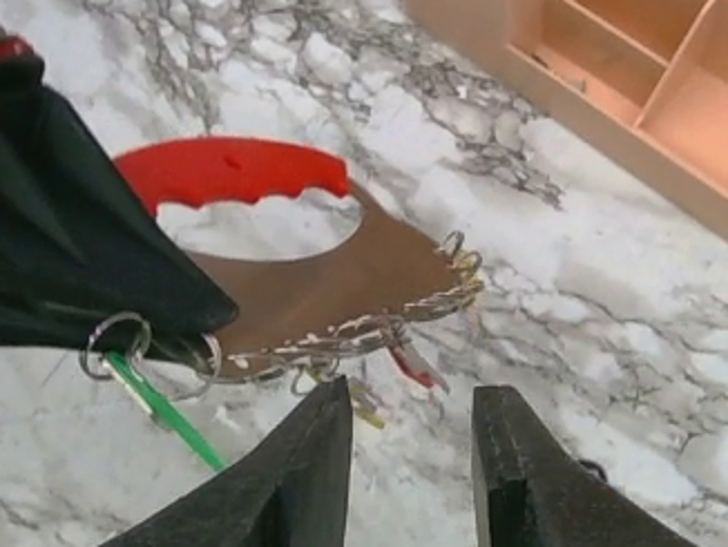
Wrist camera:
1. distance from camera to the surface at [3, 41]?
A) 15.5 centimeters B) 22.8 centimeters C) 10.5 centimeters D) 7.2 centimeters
B
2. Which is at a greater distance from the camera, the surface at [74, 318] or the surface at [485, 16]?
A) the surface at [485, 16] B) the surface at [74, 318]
A
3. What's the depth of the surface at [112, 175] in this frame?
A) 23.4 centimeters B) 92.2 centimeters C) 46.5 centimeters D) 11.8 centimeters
A
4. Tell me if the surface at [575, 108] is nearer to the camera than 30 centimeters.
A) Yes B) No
B
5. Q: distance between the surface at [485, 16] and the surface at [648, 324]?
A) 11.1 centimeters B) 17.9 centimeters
B
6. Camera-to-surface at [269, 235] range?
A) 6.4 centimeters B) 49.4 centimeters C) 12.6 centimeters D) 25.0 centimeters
B
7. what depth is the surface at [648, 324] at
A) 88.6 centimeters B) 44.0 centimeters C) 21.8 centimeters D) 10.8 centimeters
B
